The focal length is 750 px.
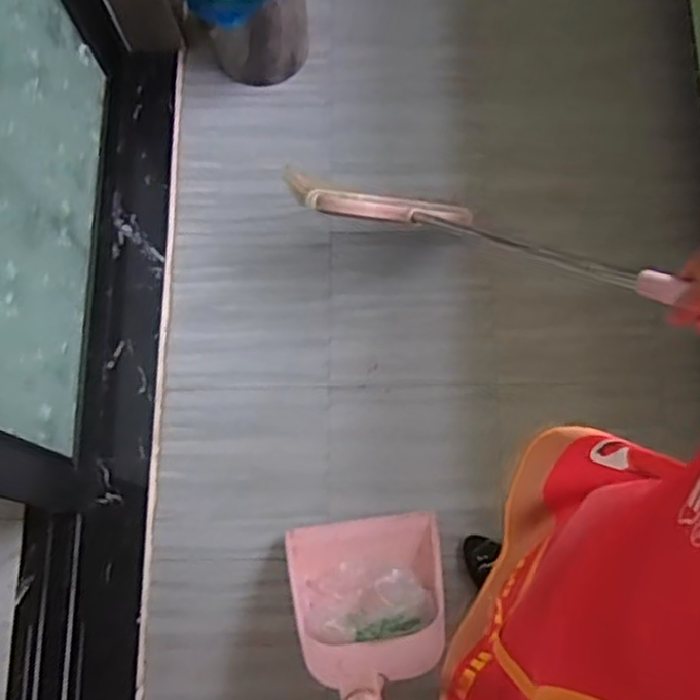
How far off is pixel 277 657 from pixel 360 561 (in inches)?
8.36

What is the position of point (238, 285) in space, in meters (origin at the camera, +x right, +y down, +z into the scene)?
(-0.211, -0.122, 1.501)

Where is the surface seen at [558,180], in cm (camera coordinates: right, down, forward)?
(44.4, -35.5, 159.1)

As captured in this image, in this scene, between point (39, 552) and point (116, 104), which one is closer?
point (39, 552)

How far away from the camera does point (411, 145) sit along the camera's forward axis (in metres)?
1.57

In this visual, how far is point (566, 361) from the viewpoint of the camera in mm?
1410

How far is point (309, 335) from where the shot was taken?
57.13 inches

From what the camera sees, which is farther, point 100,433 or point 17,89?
point 100,433

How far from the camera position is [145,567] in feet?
4.31

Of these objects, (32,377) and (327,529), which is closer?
(32,377)

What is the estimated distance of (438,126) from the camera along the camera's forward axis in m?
1.59

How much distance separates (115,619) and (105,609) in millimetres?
24

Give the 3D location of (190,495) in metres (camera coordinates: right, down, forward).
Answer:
(-0.281, 0.263, 1.357)

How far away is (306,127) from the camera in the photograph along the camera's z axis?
1.57 m

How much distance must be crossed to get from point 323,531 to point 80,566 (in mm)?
410

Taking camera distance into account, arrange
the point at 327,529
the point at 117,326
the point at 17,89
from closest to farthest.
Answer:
the point at 17,89 < the point at 327,529 < the point at 117,326

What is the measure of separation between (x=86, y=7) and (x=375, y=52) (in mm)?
563

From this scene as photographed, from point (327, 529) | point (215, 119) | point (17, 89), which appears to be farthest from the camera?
point (215, 119)

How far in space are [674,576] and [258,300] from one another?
128.4 cm

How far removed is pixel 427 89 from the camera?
1621mm

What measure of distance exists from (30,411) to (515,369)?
0.83 meters

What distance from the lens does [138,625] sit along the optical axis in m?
1.27

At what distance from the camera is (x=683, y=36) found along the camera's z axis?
176.8cm
